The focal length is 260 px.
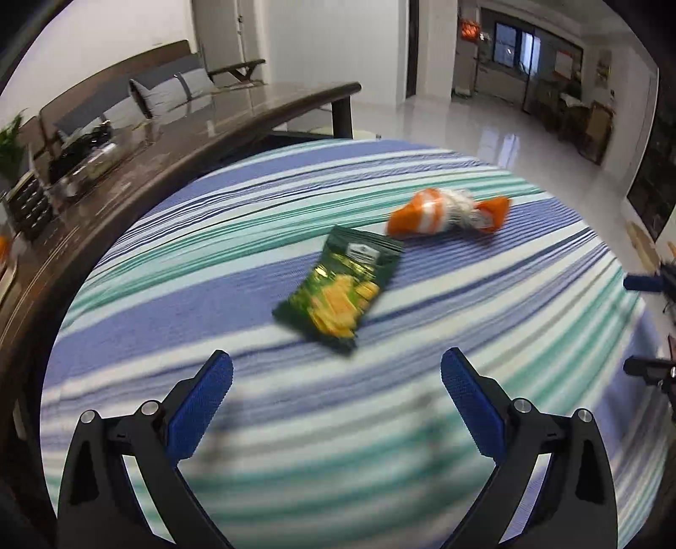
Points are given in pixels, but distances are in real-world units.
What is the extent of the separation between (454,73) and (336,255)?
15.013 feet

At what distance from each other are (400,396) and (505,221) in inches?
7.92

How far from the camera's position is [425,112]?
202.6cm

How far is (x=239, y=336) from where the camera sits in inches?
5.79

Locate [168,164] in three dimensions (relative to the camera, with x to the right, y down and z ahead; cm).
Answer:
(-23.8, -16.5, 27.9)

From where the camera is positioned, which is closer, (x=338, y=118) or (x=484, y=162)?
(x=484, y=162)

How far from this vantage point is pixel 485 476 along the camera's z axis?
0.088 m

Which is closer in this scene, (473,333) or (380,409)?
(380,409)

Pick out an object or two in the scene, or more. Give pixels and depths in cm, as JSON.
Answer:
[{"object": "striped table", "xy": [254, 296], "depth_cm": 16.6}]

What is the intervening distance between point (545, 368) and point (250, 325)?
0.193 m

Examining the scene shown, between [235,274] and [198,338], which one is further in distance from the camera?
[235,274]

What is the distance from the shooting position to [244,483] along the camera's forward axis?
9.3 cm

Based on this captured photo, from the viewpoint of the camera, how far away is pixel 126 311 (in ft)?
0.520

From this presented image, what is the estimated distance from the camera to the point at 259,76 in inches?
80.77

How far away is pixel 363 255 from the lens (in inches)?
6.55

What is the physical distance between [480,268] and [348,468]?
0.162 m

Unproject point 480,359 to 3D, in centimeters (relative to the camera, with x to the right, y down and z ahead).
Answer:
(8.3, 4.6, 13.1)

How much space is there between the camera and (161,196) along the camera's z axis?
269 mm
